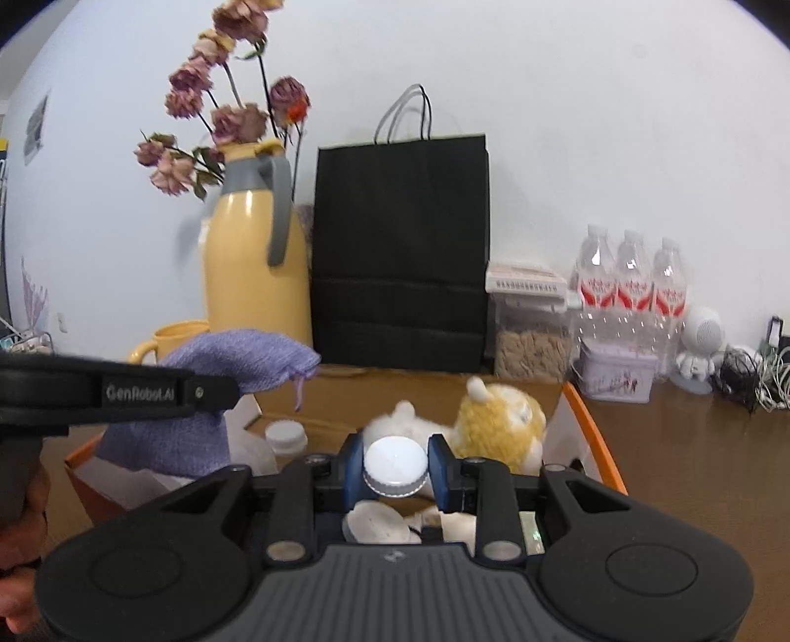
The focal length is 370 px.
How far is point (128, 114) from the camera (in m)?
0.67
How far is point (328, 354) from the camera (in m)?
0.55
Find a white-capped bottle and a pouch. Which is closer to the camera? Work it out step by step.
White-capped bottle: pixel (395, 459), depth ≈ 11.9 cm
Pouch: pixel (238, 355), depth ≈ 18.9 cm
Comparison: 11.9 < 18.9
Answer: white-capped bottle
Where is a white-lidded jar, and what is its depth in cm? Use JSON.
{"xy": [286, 437], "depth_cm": 31.5}
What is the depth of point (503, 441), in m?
0.19
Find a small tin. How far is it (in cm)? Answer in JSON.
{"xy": [617, 373], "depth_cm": 41.1}
